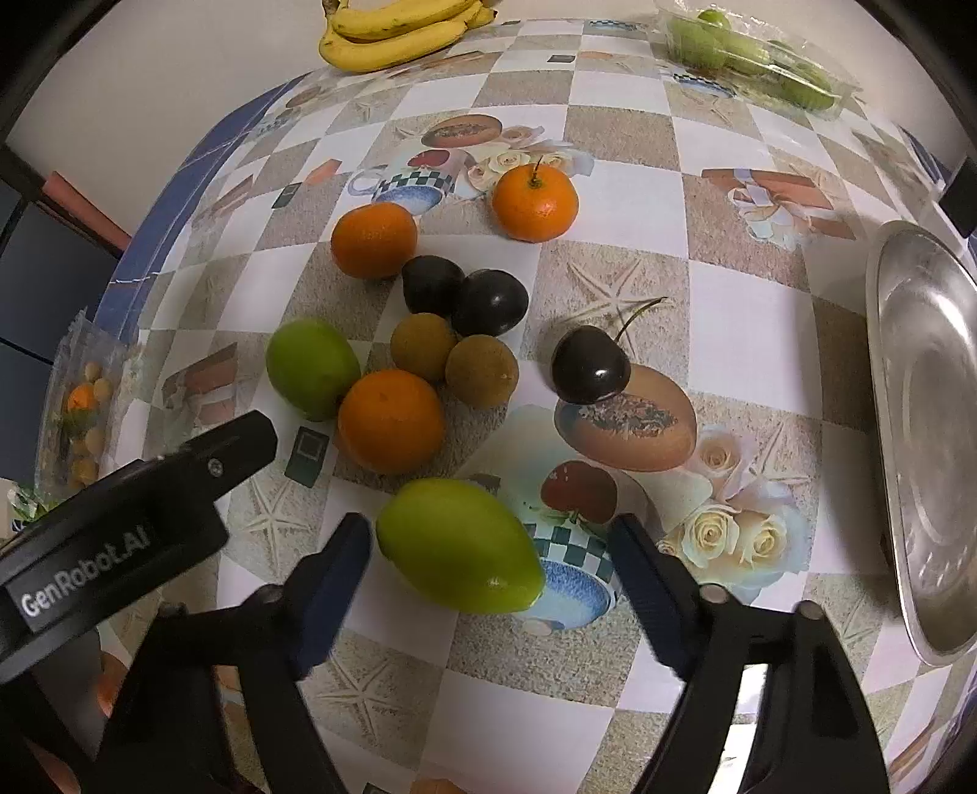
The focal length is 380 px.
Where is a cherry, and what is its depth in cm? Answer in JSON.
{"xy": [591, 366], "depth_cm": 11.7}
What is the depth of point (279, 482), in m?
0.154
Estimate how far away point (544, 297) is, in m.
0.147
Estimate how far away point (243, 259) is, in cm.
20.6
